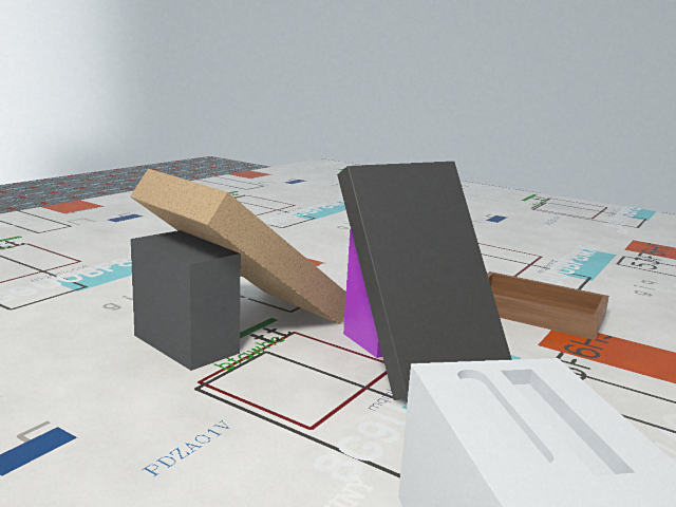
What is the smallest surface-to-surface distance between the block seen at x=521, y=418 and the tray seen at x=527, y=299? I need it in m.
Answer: 0.206 m
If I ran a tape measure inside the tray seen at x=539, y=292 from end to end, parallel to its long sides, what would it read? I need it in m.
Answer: 0.093 m
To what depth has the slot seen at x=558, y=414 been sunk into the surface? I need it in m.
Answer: 0.007 m
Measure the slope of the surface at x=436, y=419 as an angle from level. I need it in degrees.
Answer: 90 deg
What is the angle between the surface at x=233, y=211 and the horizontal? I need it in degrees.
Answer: 90 deg
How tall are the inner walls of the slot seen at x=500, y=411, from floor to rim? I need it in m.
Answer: 0.004 m
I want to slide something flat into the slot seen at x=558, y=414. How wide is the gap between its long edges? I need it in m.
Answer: 0.015 m
